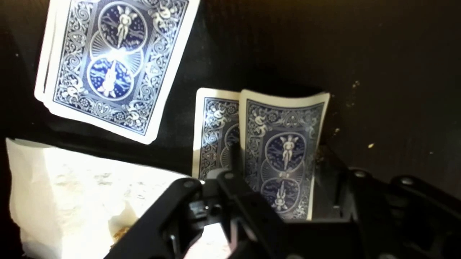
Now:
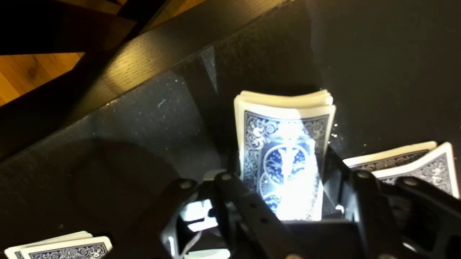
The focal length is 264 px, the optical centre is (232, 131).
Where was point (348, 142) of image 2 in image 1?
[215, 70]
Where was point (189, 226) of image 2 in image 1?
moved
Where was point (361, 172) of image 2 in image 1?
on the gripper
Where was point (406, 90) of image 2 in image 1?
[287, 31]
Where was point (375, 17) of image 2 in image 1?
out of view
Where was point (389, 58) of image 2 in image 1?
out of view
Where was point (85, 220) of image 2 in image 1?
out of view
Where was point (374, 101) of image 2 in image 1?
[252, 31]
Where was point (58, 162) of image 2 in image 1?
out of view
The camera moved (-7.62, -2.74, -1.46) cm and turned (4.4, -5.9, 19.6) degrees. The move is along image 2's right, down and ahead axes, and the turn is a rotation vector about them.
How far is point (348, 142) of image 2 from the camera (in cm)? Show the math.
Match in image 1: (215, 70)
Lens distortion: small
Corrected for the turn = (215, 70) rotated by (-4.4, 5.9, -19.6) degrees = (226, 95)
Shift in x = 226 - 348 = -122 px
Pixels from centre = 226 - 232 = -6 px
Depth = (focal length * move right - pixels from centre * move ahead) / shift = (264 * (-7.62) - (-6) * (-1.46)) / (-122) = (-2011.68 - 8.76) / (-122) = -2020.44 / (-122) = 16.6 cm
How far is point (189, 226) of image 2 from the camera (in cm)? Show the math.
Match in image 1: it moved, so can't triangulate
Depth: about 11.6 cm
